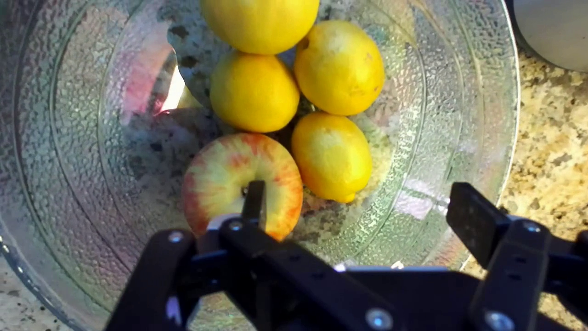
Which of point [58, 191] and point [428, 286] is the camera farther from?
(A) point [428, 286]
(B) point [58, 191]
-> (B)
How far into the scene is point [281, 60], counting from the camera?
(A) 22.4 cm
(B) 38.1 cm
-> (A)
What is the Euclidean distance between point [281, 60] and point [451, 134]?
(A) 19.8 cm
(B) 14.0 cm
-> (B)
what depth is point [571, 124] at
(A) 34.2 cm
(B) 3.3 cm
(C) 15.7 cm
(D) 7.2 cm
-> (A)
